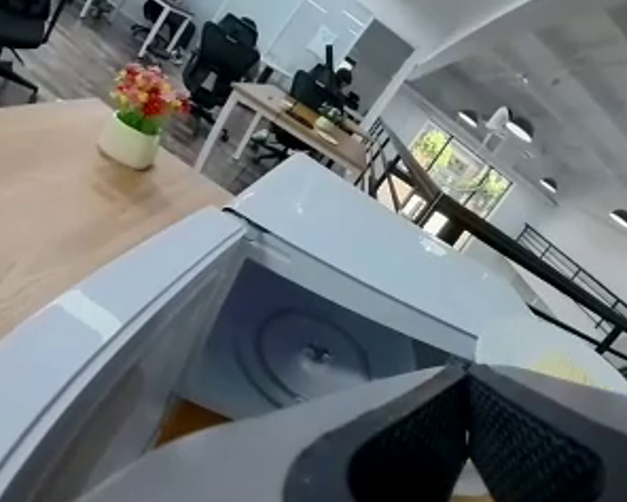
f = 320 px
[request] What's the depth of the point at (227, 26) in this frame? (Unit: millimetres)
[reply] ~2370 mm.
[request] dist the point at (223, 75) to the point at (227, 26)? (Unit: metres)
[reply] ~0.389 m.
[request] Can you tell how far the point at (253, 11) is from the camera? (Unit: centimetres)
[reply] ~436.6 cm.
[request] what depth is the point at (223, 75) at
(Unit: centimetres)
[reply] ~256.2 cm.
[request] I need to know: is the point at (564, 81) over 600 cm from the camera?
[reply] Nope.
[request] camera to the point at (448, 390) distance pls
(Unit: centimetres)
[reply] ~9.3 cm.
